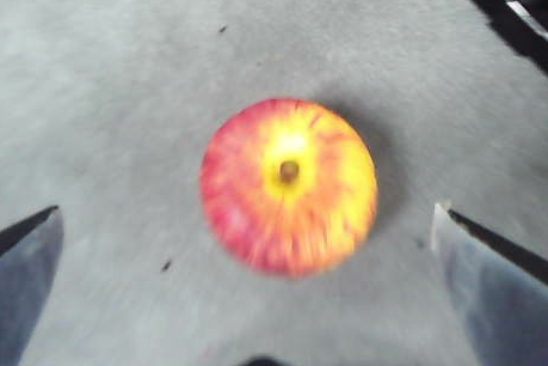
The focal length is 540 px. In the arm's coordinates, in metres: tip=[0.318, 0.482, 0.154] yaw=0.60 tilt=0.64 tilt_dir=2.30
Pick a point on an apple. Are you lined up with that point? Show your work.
Apple: at (290, 185)
Where the gripper would land if it went straight down: (269, 234)
Error right in the picture ≈ 0.008 m
Error up in the picture ≈ 0.017 m
Picture right, in the arm's axes = (cos(yaw), sin(yaw)) = (cos(0.60), sin(0.60)) = (0.825, 0.565)
Picture up, in the arm's axes = (-sin(yaw), cos(yaw)) = (-0.565, 0.825)
Move = error right × picture right + error up × picture up = 0.008 × (0.825, 0.565) + 0.017 × (-0.565, 0.825) = (-0.003, 0.019) m
Target = tip + move = (0.318, 0.482) + (-0.003, 0.019) = (0.315, 0.501) m
Distance to move = √((-0.003)² + 0.019²) = 0.019 m
Lined up (within 0.02 m)? 0.019 < 0.02, so yes
